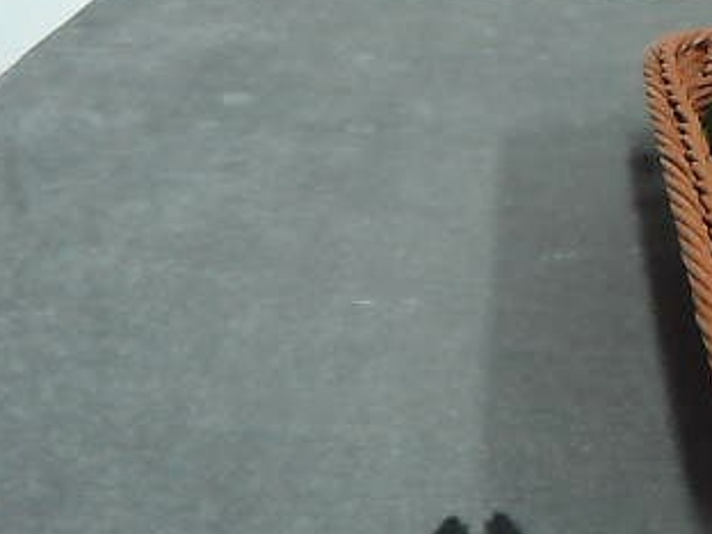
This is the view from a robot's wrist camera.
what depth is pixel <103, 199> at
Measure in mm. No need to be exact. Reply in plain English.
Roughly 457mm.
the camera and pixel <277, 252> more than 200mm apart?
Yes
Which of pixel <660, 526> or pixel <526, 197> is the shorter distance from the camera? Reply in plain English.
The nearer one is pixel <660, 526>.
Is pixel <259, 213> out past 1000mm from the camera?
No
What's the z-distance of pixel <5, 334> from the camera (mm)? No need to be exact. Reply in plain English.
Its depth is about 373mm.
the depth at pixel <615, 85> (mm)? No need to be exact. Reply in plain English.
Approximately 552mm.
